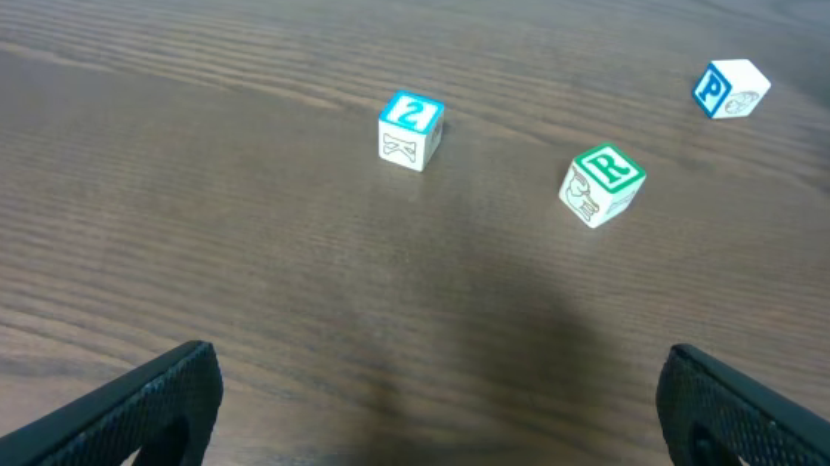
1. Still short of the white block @ (410, 117) after the jaws advance 110 mm straight ahead? Yes or no?
Yes.
2. Test item: indicate whether the white block @ (410, 117) is located left or right of the gripper. Tell me briefly.
Left, that's it.
